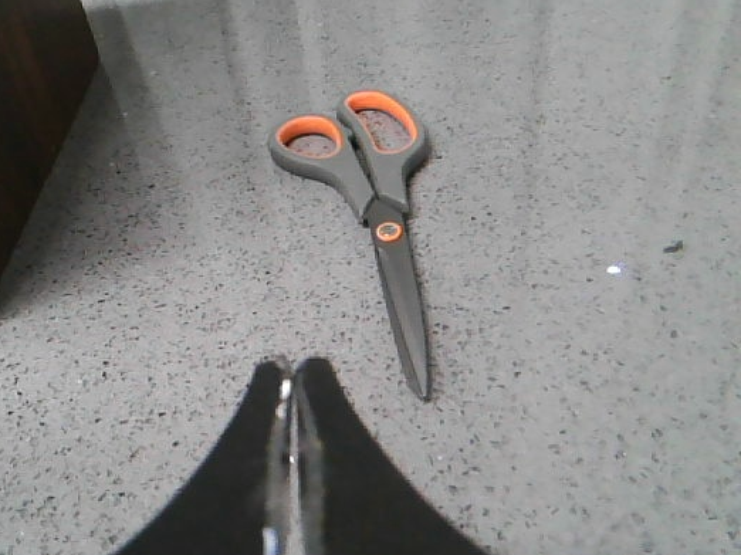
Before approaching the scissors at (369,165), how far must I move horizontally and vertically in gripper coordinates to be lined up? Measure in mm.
41 millimeters right and 23 millimeters down.
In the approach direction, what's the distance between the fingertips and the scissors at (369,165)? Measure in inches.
9 inches.
